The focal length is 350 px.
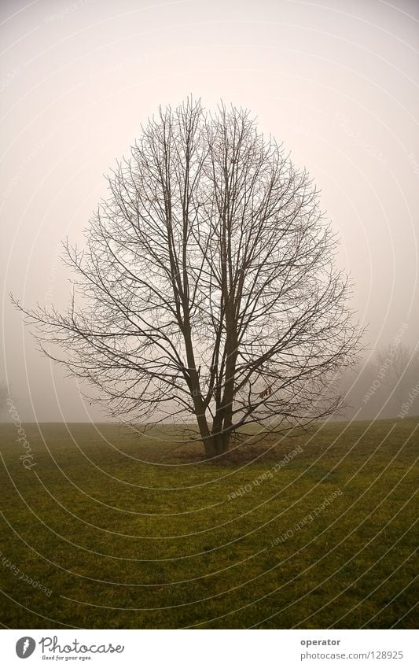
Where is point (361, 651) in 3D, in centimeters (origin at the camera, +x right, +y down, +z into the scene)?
(201, 421, 461)

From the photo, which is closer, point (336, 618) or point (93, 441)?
point (336, 618)

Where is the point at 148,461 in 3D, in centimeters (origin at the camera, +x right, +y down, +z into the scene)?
(-198, 411, 1121)

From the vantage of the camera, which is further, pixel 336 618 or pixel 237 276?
pixel 237 276

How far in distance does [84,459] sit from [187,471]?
14.3ft

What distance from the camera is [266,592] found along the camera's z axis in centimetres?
459

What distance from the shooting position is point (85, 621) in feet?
14.1

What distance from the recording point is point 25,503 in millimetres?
7785

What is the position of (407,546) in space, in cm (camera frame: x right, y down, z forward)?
(309, 331, 542)

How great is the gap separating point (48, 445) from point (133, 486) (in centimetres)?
890

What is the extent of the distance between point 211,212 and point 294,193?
2843mm

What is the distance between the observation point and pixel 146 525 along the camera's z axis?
21.7ft

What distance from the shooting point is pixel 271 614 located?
427 cm

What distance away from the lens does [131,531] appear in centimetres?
640

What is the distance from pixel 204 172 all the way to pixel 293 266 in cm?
456

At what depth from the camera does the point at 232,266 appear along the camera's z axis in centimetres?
1139

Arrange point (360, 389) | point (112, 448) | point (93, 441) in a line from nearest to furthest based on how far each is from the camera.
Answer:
point (112, 448) → point (93, 441) → point (360, 389)

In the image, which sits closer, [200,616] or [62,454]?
[200,616]

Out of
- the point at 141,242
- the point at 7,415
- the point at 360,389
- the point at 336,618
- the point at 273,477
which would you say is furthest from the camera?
the point at 7,415

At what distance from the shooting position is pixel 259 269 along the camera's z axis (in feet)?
36.5

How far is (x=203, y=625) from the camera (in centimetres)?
423

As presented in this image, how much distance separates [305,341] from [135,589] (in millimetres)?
7677

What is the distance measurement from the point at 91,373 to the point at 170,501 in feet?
15.2
